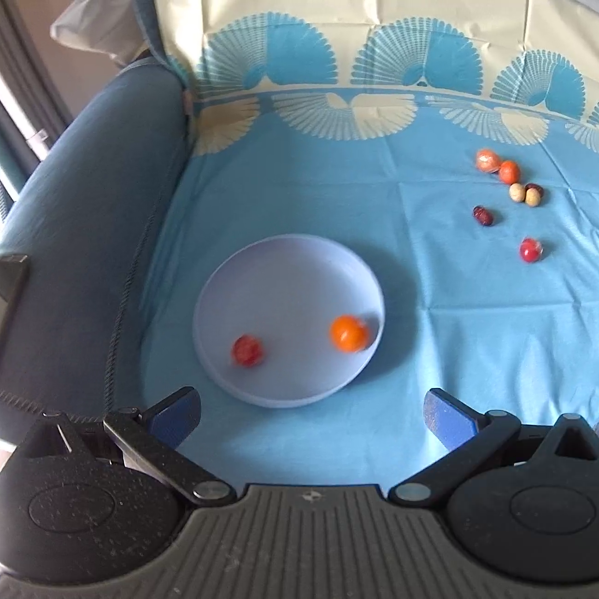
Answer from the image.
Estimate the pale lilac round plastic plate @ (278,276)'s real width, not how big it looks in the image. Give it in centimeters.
20.4
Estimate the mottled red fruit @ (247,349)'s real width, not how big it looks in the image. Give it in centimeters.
3.3
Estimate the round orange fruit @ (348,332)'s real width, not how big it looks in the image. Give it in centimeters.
4.0
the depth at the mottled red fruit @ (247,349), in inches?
13.0
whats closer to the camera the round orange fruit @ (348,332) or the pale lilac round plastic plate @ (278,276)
round orange fruit
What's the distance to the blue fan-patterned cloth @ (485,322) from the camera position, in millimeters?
353
